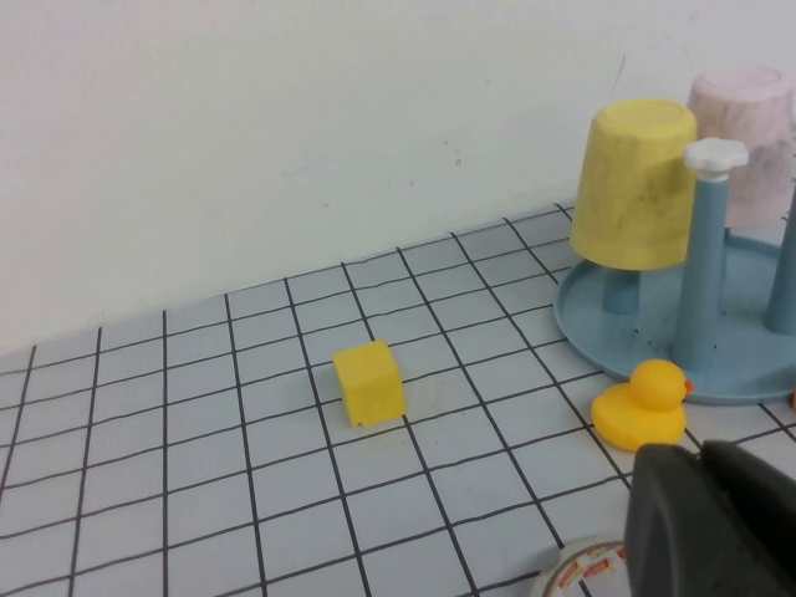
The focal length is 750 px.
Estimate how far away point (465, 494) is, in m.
0.411
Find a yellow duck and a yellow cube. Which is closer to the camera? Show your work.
Yellow duck: pixel (637, 413), depth ~ 40.6 cm
Yellow cube: pixel (368, 373), depth ~ 45.1 cm
Compare the depths: 40.6 < 45.1
Closer to the camera: yellow duck
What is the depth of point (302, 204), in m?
0.604
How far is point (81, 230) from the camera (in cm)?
56.3
